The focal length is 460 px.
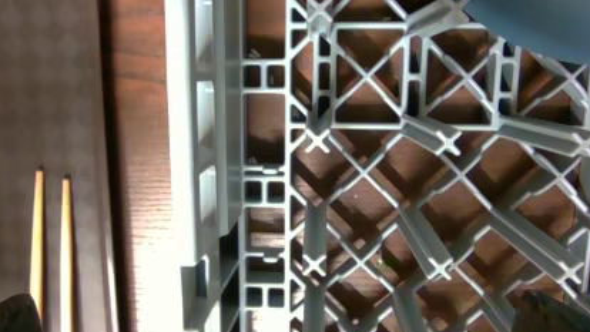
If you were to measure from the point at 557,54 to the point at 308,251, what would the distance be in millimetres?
140

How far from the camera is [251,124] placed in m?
0.280

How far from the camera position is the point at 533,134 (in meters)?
0.234

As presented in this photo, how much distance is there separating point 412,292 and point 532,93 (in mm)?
133

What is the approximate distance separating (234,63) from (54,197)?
0.500 feet

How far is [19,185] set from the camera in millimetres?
295

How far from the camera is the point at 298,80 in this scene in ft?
0.890

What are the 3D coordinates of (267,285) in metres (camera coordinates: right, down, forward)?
(-0.017, 0.073, 0.284)

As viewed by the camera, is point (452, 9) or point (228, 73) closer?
point (452, 9)

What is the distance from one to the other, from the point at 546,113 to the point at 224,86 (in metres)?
0.180

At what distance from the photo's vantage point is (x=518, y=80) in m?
0.256

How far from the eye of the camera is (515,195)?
0.270 meters

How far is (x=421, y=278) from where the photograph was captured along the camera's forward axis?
28.3 cm

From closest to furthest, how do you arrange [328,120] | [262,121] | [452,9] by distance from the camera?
[452,9] → [328,120] → [262,121]

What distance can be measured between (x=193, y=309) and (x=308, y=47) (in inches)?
6.06

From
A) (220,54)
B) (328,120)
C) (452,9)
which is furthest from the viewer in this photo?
(328,120)

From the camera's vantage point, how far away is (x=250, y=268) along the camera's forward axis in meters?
0.292

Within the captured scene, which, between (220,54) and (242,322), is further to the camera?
(242,322)

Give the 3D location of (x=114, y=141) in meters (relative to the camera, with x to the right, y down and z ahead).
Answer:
(-0.114, -0.015, 0.289)

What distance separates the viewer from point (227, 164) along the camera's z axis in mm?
238

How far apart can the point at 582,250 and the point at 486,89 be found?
11.0 centimetres

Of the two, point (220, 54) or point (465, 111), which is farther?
point (465, 111)

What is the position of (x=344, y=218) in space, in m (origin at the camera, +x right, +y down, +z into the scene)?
(0.031, 0.033, 0.290)
